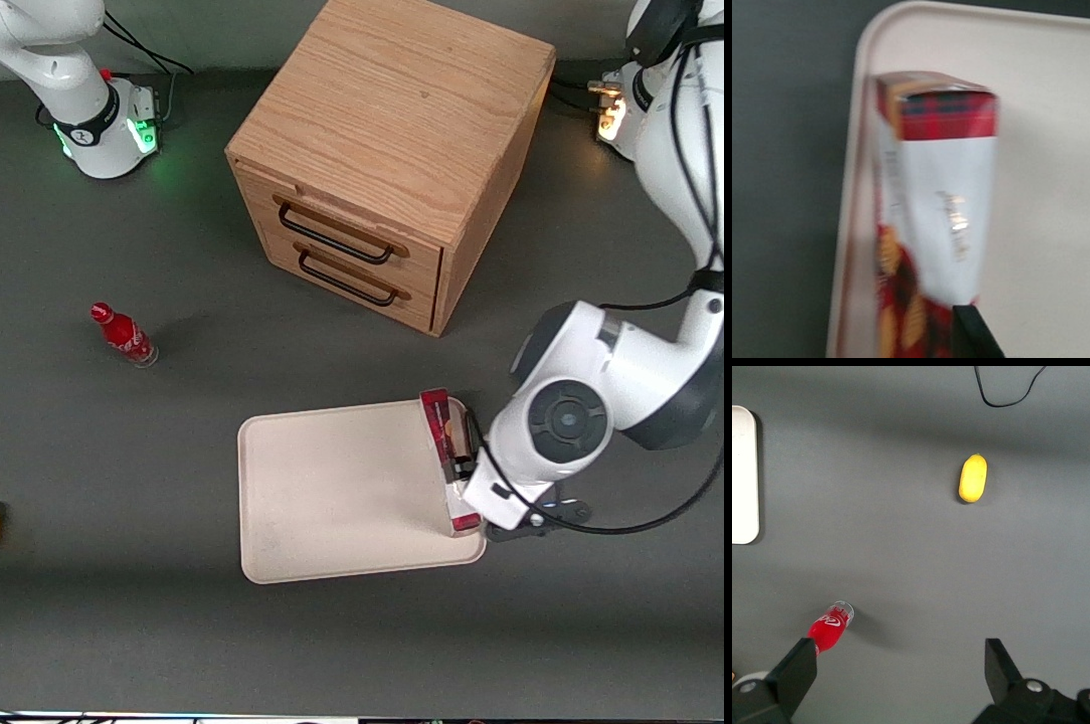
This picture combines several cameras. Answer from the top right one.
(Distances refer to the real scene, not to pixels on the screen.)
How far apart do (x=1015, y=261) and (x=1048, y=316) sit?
0.161 feet

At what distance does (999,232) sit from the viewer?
1.066 feet

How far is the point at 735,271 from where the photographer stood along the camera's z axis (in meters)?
0.307

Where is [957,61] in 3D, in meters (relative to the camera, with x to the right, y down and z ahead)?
(0.027, -0.071, 0.291)

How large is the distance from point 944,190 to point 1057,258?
17.6 centimetres

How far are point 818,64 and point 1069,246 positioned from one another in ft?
0.669

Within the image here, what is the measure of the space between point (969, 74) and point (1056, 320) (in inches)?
7.16

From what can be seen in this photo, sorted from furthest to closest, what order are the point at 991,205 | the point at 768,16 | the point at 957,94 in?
the point at 991,205 > the point at 768,16 > the point at 957,94

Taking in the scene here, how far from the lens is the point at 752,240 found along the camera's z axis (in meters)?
0.303

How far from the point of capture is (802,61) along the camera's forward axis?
27.8cm

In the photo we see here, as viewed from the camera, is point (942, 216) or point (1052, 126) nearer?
point (942, 216)

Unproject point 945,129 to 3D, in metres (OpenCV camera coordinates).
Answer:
(0.013, -0.019, 0.185)

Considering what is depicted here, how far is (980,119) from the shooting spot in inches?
7.35

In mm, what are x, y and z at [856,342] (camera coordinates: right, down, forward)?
(-38, 113, 330)

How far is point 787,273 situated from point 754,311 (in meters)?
0.037

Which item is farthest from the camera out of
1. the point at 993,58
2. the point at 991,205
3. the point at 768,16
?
the point at 991,205

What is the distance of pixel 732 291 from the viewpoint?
12.22 inches

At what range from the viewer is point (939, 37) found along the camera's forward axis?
0.285 meters

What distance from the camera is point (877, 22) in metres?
0.269

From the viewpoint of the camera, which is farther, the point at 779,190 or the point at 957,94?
the point at 779,190

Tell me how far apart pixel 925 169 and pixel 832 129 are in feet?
0.395

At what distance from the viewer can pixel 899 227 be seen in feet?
0.670
